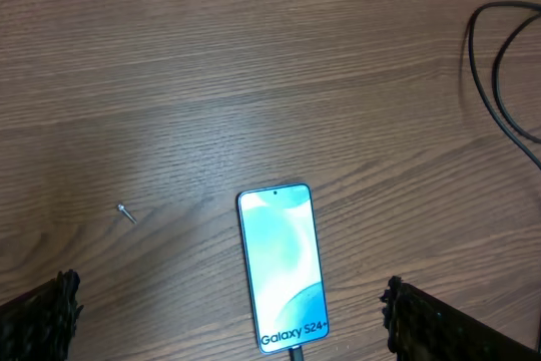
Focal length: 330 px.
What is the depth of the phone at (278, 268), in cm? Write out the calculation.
True span ≈ 7.4 cm
Opposite edges: (247, 273), (320, 262)
Span in the image = √((320 − 247)² + (273 − 262)²) = 74 px
Distance from the camera = focal length × true span / span in the image = 330 × 7.4 / 74 = 33.0 cm
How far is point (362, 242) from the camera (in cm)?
34.9
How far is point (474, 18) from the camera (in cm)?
39.3
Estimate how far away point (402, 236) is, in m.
0.361
